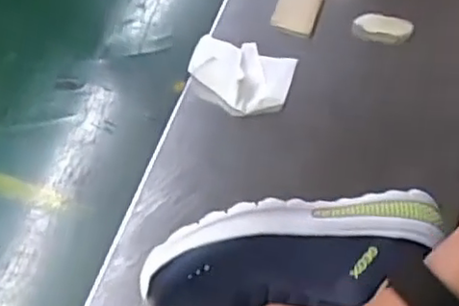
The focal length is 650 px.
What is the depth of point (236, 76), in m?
0.591
